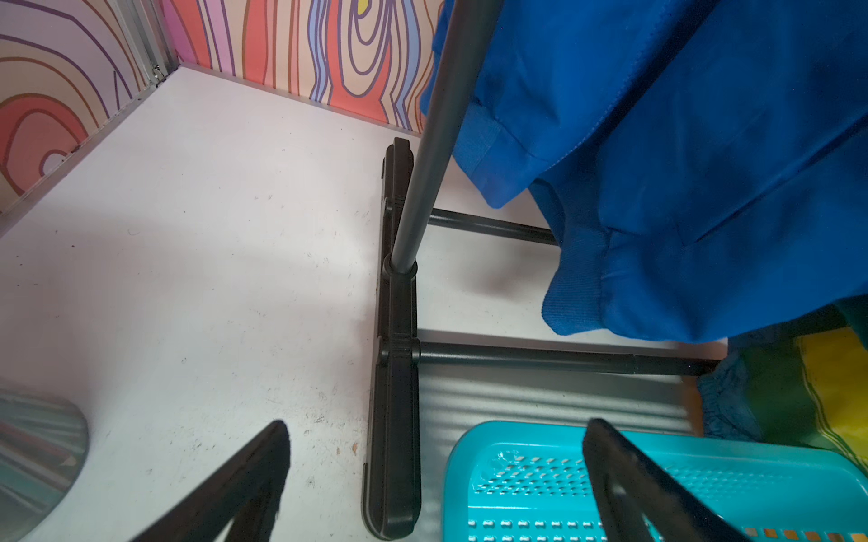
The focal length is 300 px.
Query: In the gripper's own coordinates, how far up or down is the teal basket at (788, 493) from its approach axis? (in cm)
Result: It's 17.4 centimetres down.
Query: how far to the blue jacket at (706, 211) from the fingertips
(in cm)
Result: 15.6 centimetres, roughly.
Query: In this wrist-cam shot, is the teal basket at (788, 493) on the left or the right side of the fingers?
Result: Confirmed: right.
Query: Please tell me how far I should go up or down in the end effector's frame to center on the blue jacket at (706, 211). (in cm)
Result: It's 4.5 centimetres up.
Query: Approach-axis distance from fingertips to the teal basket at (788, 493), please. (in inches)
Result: That'd be 3.0 inches.
